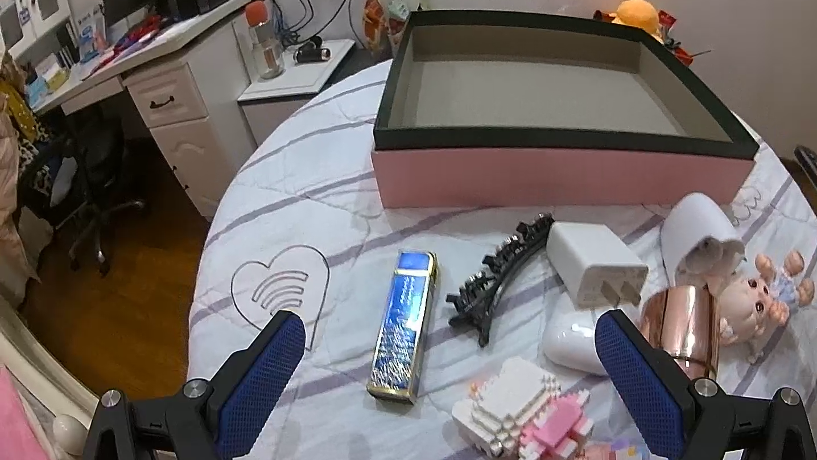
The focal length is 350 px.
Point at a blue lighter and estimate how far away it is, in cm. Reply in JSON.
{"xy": [404, 327], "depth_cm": 15.8}
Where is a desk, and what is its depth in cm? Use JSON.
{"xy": [165, 65], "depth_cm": 65.5}
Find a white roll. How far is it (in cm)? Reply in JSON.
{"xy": [700, 230], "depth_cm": 16.3}
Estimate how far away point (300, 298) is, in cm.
17.9
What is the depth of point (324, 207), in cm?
22.6
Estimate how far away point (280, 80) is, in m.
0.969
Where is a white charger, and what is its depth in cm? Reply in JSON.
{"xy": [598, 265], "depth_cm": 15.2}
